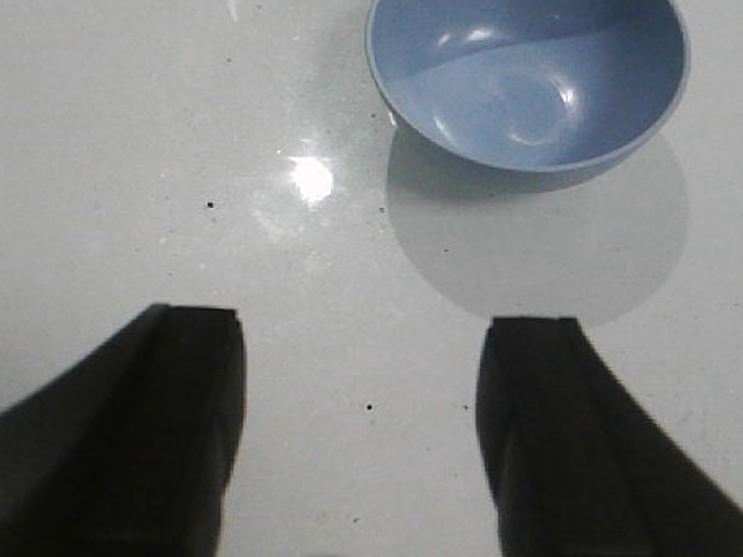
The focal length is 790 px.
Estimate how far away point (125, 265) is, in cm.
35.2
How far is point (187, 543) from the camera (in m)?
0.08
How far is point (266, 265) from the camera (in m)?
0.35
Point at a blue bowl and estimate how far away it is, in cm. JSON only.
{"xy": [526, 47], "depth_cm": 40.1}
